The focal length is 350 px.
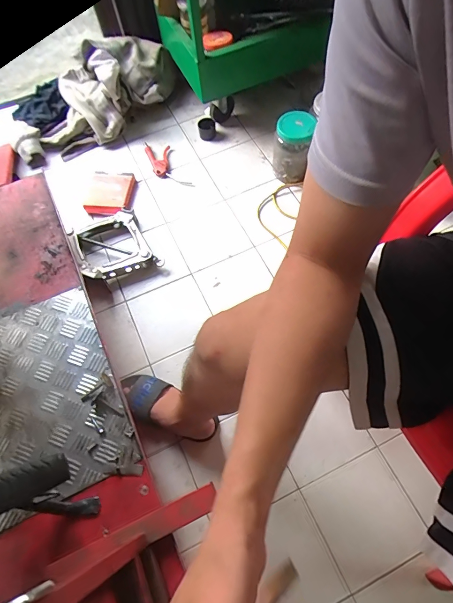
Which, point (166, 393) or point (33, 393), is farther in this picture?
point (166, 393)

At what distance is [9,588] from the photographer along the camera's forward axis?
562mm

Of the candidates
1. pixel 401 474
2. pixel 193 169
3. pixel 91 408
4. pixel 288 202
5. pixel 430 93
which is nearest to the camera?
pixel 430 93

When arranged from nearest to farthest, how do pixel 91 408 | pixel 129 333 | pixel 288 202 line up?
1. pixel 91 408
2. pixel 129 333
3. pixel 288 202

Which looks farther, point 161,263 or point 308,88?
point 308,88

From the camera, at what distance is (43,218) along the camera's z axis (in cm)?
86.4

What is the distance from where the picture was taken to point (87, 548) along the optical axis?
1.812 ft

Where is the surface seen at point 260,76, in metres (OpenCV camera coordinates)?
(0.104, -0.689, 1.083)

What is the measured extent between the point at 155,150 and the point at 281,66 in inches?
18.52

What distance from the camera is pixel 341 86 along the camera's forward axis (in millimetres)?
226

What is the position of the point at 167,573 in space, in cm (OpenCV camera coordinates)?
(-9.1, 42.3, 55.2)

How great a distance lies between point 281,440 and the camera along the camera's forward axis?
0.282 metres

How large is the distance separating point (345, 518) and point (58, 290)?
0.785 m

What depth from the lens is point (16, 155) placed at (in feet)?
3.554

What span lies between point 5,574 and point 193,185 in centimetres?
99.8

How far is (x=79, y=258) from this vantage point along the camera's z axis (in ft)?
3.103

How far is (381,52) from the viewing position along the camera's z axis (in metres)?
0.194

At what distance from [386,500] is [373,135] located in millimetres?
781

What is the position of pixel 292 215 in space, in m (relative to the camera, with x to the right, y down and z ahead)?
(0.193, -0.252, 1.040)

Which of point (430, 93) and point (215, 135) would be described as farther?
point (215, 135)

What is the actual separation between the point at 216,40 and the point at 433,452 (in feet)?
3.585

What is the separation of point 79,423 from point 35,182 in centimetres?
59.5

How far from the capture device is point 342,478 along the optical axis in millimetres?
767
